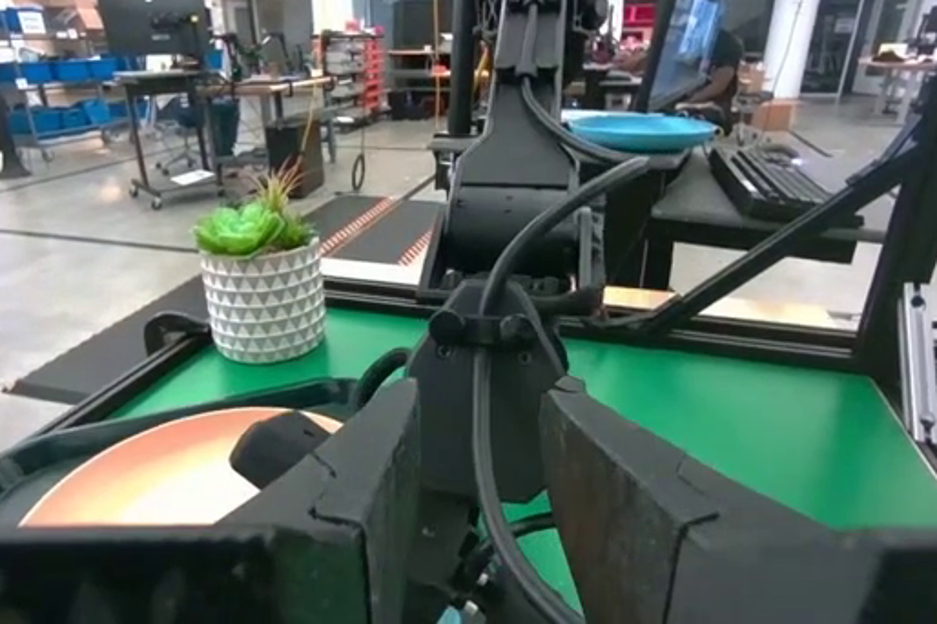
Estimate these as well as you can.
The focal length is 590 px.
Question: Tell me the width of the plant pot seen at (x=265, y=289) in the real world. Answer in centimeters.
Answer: Around 12.7 centimeters, I'd say.

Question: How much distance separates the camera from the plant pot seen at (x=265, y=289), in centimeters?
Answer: 64.5 centimeters.

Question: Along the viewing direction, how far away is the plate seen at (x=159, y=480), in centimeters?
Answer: Around 48.3 centimeters.

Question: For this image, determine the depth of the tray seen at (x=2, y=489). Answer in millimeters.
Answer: Its depth is about 486 millimeters.

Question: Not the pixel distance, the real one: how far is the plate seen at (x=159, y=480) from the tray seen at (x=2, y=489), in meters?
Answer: The distance is about 0.134 meters.

